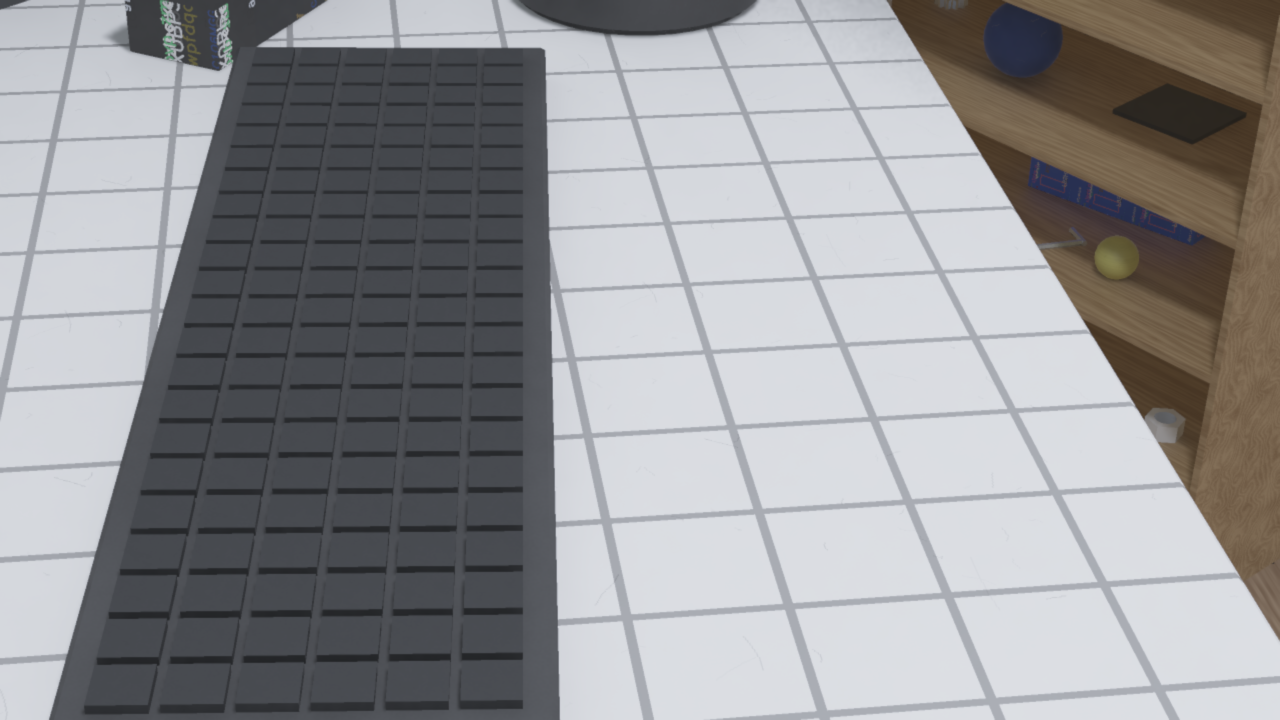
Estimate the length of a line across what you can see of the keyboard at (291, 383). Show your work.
Actual size ≈ 12.9 cm
Endpoints: (143, 383), (552, 383)
Size in the image = 552 − 143 = 409 px
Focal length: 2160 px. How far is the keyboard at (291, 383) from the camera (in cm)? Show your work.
Distance from the camera = focal length × actual size ÷ size in the image = 2160 × 12.9 ÷ 409 = 68.1 cm
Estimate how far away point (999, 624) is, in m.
0.61
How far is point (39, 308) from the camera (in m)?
0.75
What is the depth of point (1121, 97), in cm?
201.5
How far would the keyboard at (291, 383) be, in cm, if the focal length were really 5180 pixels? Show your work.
Distance from the camera = focal length × actual size ÷ size in the image = 5180 × 12.9 ÷ 409 = 163.4 cm
